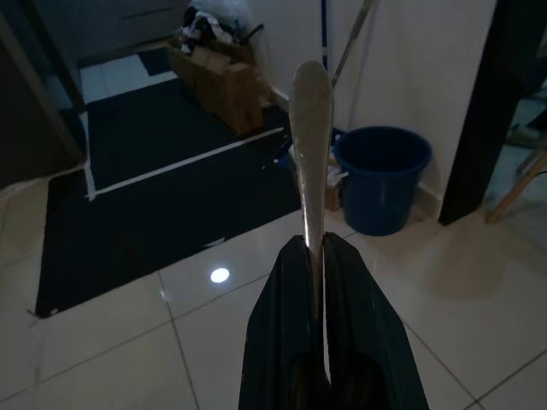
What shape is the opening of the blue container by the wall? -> Round
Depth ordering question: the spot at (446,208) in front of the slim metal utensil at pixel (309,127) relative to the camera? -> nope
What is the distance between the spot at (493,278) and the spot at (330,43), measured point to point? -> about 0.924 meters
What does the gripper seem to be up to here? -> Holding or carrying a metal utensil
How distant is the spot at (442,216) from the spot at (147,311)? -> about 0.929 meters
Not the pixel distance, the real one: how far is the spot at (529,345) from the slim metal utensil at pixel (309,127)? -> about 0.983 meters
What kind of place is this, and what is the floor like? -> It's a dim indoor space with pale, shiny floor tiles and dark mats on part of the floor.
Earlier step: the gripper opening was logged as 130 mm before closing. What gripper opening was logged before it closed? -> The gripper opening was logged as 130 mm.
